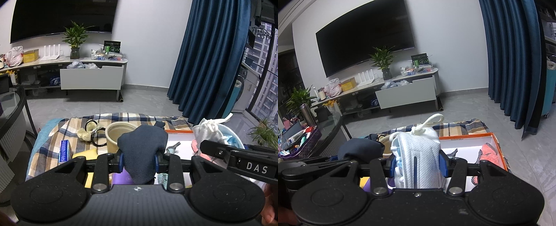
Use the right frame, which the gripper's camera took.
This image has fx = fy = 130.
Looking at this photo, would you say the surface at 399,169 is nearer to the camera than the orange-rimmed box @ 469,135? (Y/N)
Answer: Y
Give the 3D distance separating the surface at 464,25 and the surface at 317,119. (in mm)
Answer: 1829 mm
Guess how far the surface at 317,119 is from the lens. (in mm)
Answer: 759 mm
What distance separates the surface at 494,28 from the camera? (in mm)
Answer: 901 mm
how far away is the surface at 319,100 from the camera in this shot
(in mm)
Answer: 1511 mm
